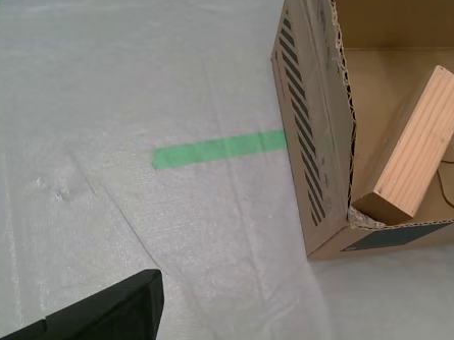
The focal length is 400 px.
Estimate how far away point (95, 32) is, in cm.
35.3
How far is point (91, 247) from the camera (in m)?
0.301
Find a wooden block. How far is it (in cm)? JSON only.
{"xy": [421, 128], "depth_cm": 29.5}
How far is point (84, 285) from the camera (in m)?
0.292
